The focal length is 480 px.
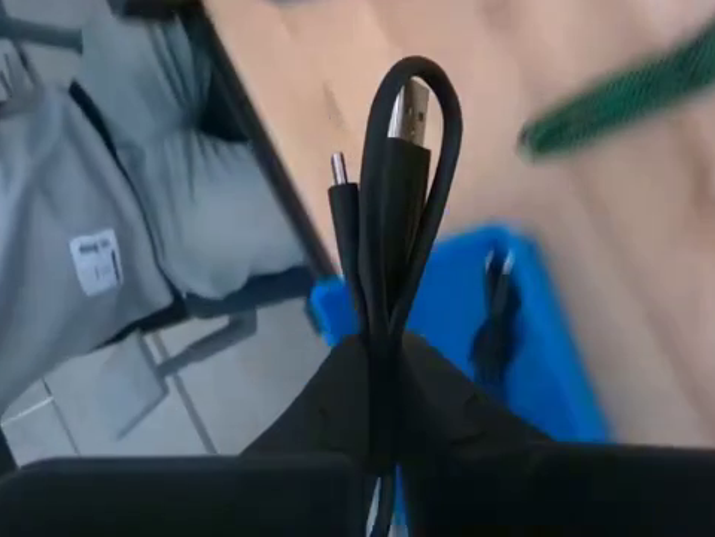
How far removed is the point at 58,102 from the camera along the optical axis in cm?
67.4

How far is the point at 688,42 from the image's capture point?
18.7 cm

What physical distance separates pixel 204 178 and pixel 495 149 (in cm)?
52.4

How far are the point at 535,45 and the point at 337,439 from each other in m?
0.21

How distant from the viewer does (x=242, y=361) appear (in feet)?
4.60

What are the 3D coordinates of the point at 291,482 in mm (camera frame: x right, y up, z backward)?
(-5, -15, -34)

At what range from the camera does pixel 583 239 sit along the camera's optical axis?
22.9 cm

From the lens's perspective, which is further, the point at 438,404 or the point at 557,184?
the point at 557,184

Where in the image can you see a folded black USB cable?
[392,178]

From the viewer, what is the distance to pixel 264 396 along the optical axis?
1.38m

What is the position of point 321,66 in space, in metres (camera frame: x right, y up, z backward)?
(-0.022, 0.118, -0.282)

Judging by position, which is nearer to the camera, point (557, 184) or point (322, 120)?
point (557, 184)

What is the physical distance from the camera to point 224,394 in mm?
1488

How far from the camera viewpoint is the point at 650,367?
22.9 cm

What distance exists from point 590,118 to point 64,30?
34.20 inches

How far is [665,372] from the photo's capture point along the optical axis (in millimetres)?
226

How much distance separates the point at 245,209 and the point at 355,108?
0.42 metres

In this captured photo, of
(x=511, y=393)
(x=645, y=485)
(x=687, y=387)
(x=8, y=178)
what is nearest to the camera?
(x=645, y=485)
